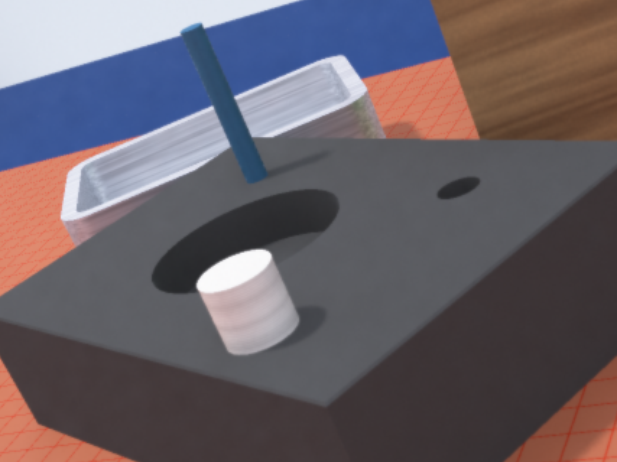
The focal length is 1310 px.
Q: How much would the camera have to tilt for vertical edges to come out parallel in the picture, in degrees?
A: approximately 20 degrees
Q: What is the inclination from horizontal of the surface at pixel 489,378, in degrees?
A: approximately 90 degrees
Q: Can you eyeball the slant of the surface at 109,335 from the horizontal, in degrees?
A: approximately 0 degrees
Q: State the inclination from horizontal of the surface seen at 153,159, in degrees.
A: approximately 90 degrees
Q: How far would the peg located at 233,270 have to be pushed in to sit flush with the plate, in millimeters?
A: approximately 13 mm
